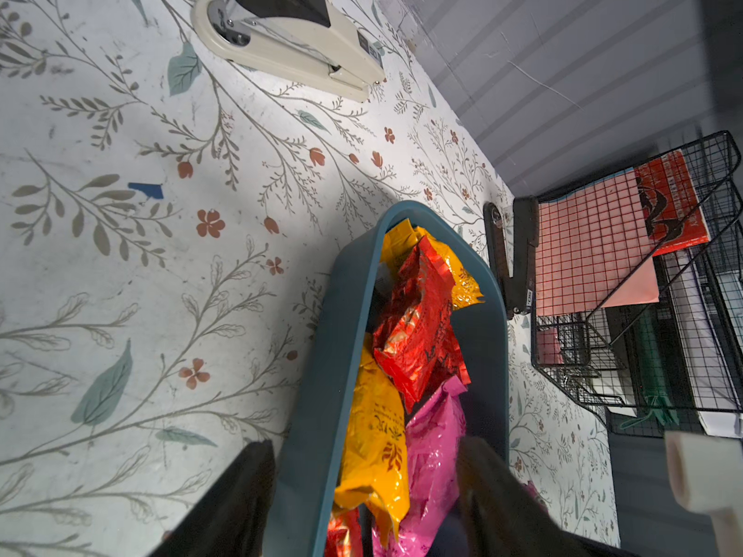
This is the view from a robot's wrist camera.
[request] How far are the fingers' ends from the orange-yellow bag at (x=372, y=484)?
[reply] 6.6 centimeters away.
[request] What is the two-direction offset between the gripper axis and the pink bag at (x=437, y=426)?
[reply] Aligning the claw with the pink bag at (x=437, y=426) in gripper coordinates takes 4.8 centimeters to the right and 7.7 centimeters down.
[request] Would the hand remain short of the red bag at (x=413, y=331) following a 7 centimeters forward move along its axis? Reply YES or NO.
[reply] YES
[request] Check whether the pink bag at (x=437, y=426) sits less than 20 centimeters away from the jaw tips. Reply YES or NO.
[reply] YES
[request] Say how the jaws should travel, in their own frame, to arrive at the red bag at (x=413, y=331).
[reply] In the end effector's own frame, reaching the red bag at (x=413, y=331) takes a move of 3.1 centimeters to the right, 2.2 centimeters down and 9.0 centimeters forward.
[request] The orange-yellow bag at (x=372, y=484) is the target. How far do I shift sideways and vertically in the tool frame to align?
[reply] It's 0.6 centimeters to the right and 6.0 centimeters down in the gripper's frame.
